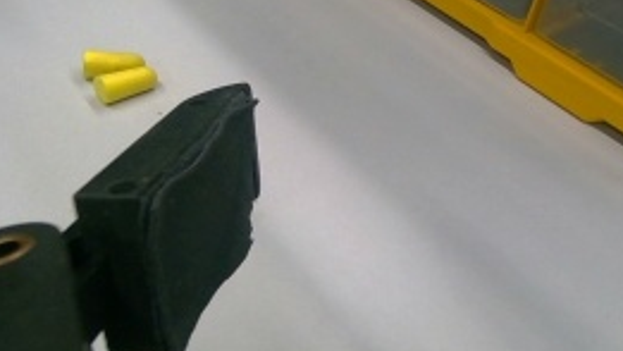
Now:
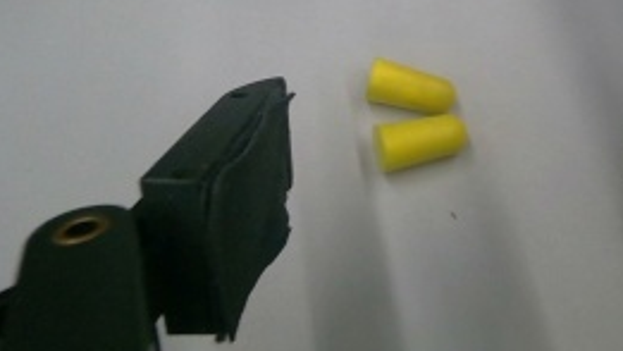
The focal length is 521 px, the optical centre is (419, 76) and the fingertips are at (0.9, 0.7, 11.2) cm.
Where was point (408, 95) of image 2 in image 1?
[113, 62]
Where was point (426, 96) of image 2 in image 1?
[124, 62]
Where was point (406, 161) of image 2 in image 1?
[121, 93]
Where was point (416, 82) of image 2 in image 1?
[116, 56]
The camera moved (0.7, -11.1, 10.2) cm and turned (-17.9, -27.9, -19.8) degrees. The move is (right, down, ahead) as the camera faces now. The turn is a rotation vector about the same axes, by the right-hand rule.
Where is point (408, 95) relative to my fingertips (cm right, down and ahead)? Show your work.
In image 1: (113, 62)
Lens distortion: small
Without the rotation = (113, 62) rotated by (17.9, 27.9, 19.8) degrees = (430, -151)
Shift in y = -151 - 95 = -246 px
Pixels from centre = -151 - 76 = -227 px
Depth = (focal length * move down - pixels from centre * move ahead) / shift = (521 * (-11.1) - (-227) * 10.2) / (-246) = (-5783.1 - (-2315.4)) / (-246) = -3467.7 / (-246) = 14.1 cm
Right of the camera = (x - centre x) * depth / focal length = (408 - 419) * 14.1 / 521 = -0.3 cm
Down from the camera = (y - centre y) * depth / focal length = (95 - 76) * 14.1 / 521 = 0.5 cm
From the fingertips = (right, down, depth) - fingertips = (-0.3, 0.5, 14.1) - (0.9, 0.7, 11.2) = (-1.2, -0.2, 2.9) cm
If I closed now, would that point be between the fingertips? no
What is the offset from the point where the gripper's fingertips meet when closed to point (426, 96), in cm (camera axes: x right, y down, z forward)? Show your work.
In image 1: (124, 62)
Lens distortion: small
Without the rotation = (124, 62) rotated by (17.9, 27.9, 19.8) degrees = (439, -149)
Shift in y = -149 - 96 = -245 px
Pixels from centre = -149 - 76 = -225 px
Depth = (focal length * move down - pixels from centre * move ahead) / shift = (521 * (-11.1) - (-225) * 10.2) / (-245) = (-5783.1 - (-2295)) / (-245) = -3488.1 / (-245) = 14.2 cm
Right of the camera = (x - centre x) * depth / focal length = (426 - 419) * 14.2 / 521 = 0.2 cm
Down from the camera = (y - centre y) * depth / focal length = (96 - 76) * 14.2 / 521 = 0.5 cm
From the fingertips = (right, down, depth) - fingertips = (0.2, 0.5, 14.2) - (0.9, 0.7, 11.2) = (-0.7, -0.2, 3.0) cm
If I closed now, would that point be between the fingertips? no
